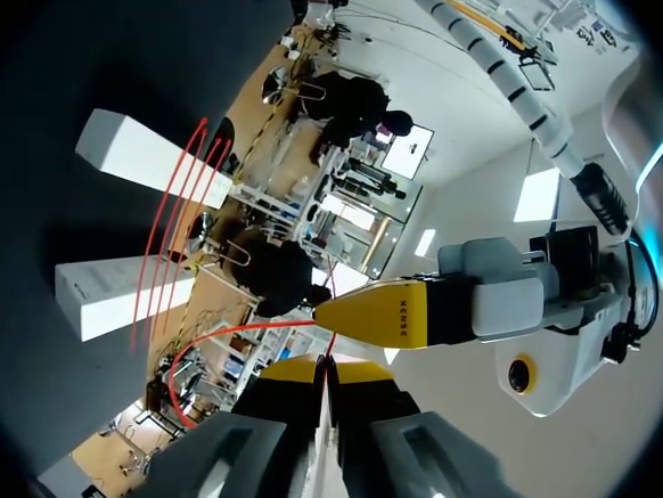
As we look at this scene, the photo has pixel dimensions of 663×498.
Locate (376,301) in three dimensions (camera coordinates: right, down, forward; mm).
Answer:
(18, 20, 92)

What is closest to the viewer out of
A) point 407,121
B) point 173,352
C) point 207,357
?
point 407,121

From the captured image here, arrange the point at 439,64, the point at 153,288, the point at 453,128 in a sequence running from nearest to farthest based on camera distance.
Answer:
the point at 153,288, the point at 439,64, the point at 453,128

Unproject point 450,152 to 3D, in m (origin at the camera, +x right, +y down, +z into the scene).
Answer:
(2.048, -1.659, 3.521)

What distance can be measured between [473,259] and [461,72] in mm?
2782

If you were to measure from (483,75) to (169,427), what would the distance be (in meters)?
5.285

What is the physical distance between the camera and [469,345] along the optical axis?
1.890 m

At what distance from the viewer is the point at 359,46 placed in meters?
2.020

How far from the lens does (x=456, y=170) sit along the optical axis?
402.1 cm

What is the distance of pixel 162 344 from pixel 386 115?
9.451 ft

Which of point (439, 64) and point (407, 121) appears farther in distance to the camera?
point (439, 64)

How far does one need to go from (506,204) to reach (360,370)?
3.057 meters

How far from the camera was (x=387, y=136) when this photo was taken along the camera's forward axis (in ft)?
7.420

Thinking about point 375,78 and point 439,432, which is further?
point 375,78

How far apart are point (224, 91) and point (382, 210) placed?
5.574 metres

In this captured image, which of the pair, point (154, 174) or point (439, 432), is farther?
point (154, 174)

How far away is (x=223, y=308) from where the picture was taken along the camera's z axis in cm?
310.6

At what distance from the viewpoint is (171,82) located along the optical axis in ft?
0.802

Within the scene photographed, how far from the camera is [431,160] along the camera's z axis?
13.827ft

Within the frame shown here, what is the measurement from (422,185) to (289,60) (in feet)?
16.004

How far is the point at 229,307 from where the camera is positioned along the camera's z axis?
10.890ft

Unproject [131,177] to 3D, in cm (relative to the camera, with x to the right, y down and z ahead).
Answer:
(-22.3, -8.1, 19.0)

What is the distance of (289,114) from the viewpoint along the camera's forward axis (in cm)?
224.4
